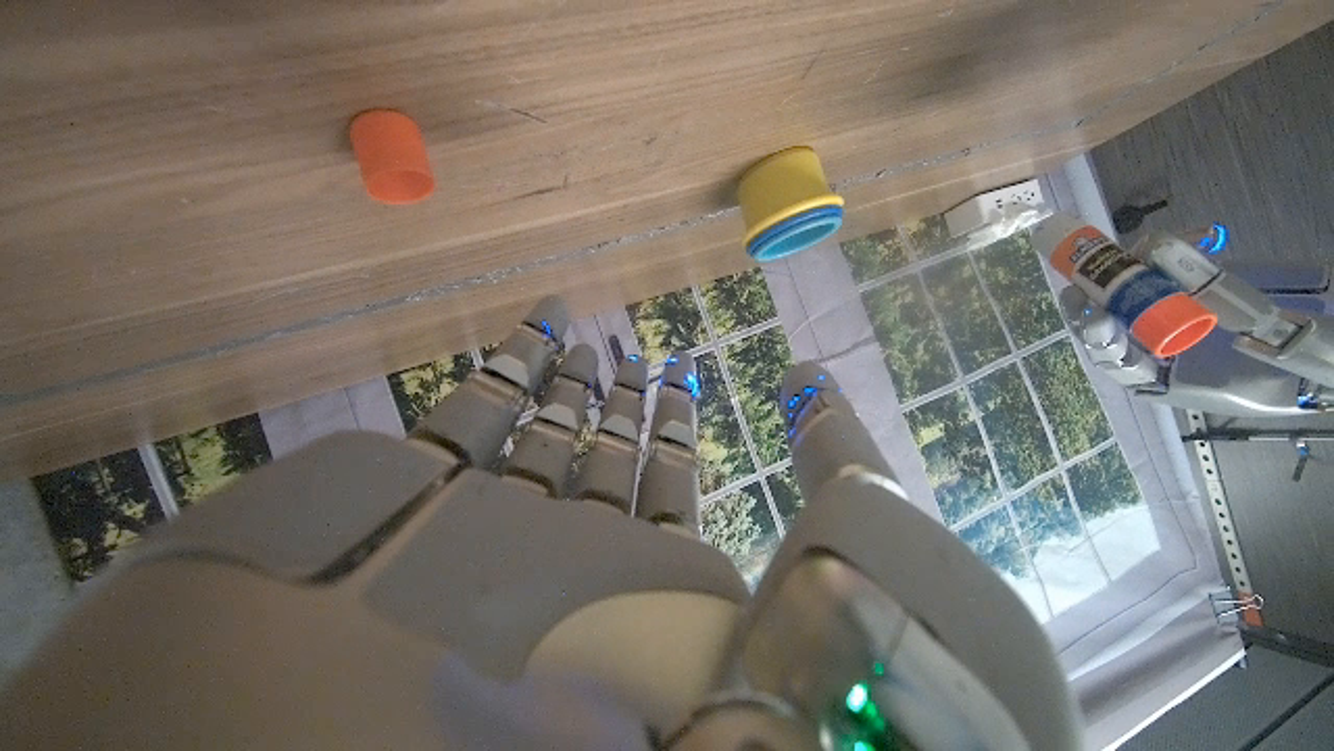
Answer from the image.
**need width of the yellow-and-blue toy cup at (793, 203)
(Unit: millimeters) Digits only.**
67

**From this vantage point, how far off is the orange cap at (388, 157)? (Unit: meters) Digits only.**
0.188

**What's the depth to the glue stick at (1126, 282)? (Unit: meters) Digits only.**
0.254

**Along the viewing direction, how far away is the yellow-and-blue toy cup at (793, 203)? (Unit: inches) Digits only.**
13.6

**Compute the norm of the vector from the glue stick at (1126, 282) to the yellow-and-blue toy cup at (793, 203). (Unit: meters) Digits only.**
0.197

